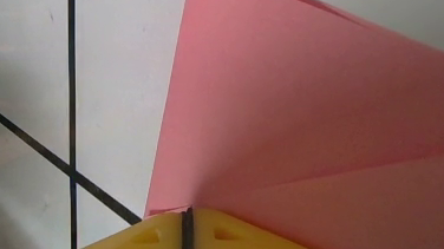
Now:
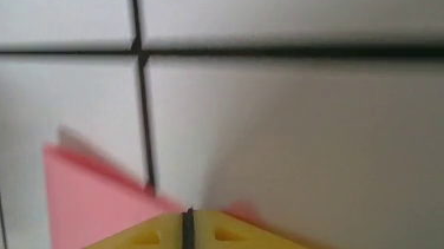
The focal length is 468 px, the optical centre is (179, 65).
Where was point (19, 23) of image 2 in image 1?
out of view
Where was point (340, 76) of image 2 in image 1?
out of view
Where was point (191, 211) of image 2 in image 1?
on the gripper
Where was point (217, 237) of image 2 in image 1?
on the gripper
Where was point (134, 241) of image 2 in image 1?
on the gripper
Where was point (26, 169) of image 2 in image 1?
out of view
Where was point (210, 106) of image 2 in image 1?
out of view
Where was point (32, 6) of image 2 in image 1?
out of view
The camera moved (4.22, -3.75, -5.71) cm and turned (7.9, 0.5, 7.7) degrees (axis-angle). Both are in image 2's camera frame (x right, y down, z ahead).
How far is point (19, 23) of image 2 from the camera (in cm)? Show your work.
In image 1: out of view, so can't triangulate
Depth ≈ 15.0 cm
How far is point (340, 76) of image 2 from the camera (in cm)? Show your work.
In image 1: out of view, so can't triangulate
Depth ≈ 7.0 cm
